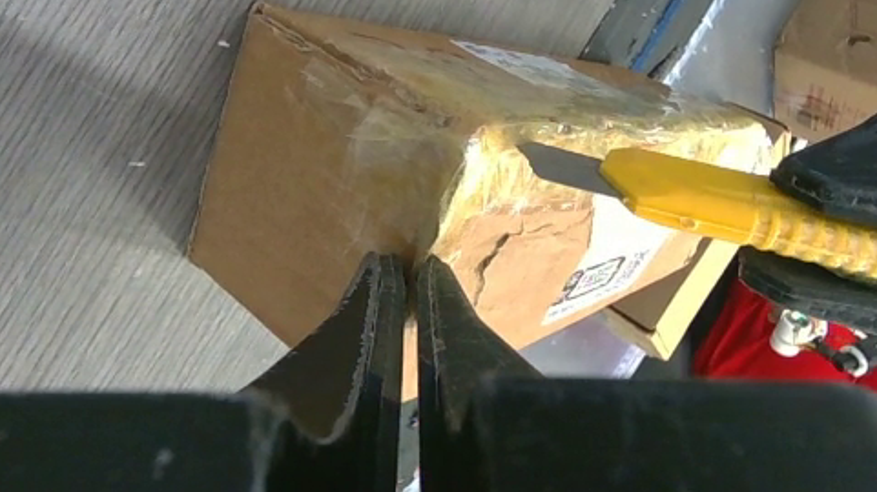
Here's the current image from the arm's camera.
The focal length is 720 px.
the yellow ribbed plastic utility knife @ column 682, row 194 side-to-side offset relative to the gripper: right by 52 mm
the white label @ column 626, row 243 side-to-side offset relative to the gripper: right by 68 mm
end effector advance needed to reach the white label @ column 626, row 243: 46 mm
